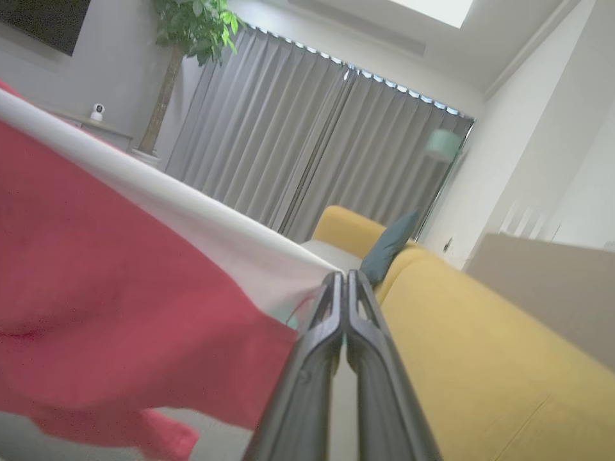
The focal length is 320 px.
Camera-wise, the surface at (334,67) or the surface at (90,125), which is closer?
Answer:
surface at (90,125)
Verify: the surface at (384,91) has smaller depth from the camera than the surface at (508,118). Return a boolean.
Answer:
false
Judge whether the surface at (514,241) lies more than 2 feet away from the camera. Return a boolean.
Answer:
true
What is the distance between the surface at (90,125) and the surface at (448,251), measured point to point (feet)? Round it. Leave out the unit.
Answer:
9
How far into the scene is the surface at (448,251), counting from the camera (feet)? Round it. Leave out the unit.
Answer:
6
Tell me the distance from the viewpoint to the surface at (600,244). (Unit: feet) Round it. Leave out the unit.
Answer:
3
